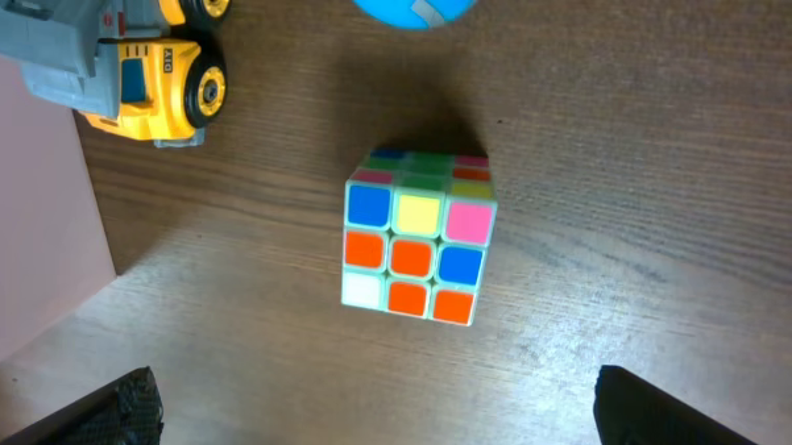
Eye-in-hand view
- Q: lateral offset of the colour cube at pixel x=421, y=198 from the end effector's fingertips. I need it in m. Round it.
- right: 0.02 m
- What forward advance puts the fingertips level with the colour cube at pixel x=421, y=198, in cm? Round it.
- 8 cm
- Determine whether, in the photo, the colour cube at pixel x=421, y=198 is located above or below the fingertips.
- above
